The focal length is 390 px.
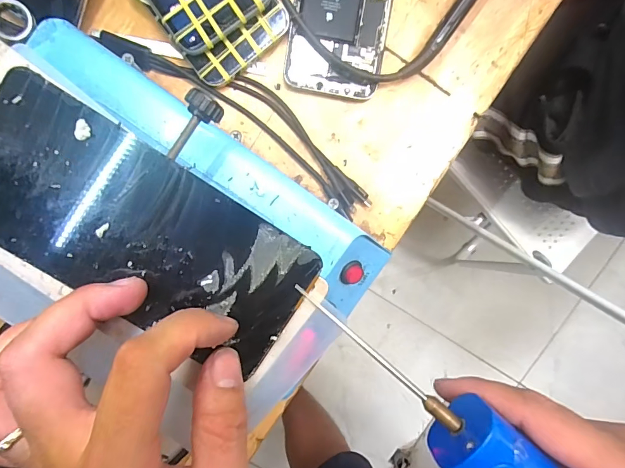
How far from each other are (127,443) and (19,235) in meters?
0.102

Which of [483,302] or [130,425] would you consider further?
[483,302]

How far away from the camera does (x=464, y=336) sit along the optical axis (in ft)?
3.596

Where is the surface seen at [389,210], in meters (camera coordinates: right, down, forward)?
(0.061, -0.019, 0.317)

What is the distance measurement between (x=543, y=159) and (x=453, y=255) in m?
0.578

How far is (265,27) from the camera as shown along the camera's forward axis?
0.911 ft

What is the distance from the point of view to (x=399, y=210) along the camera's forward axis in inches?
12.48

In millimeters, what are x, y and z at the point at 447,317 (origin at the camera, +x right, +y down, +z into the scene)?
(367, 229, 1079)

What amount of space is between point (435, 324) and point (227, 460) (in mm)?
1009

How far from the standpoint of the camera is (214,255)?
17.4 cm

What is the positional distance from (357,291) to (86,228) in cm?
17.3

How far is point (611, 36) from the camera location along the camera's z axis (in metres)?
0.418

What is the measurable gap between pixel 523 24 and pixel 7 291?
0.375m

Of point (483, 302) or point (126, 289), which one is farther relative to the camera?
point (483, 302)

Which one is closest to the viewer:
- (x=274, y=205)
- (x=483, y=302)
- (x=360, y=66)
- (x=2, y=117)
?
(x=2, y=117)

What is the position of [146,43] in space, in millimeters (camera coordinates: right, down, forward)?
(-120, -137, 279)

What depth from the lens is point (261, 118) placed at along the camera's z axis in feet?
0.983

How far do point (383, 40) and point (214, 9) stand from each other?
12.2 cm

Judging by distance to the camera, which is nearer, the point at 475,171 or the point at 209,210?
the point at 209,210

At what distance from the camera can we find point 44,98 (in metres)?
0.159

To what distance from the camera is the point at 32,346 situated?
0.451 ft

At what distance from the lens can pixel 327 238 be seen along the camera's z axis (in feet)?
0.765

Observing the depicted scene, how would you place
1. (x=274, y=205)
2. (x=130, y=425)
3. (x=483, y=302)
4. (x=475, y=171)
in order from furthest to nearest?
(x=483, y=302)
(x=475, y=171)
(x=274, y=205)
(x=130, y=425)
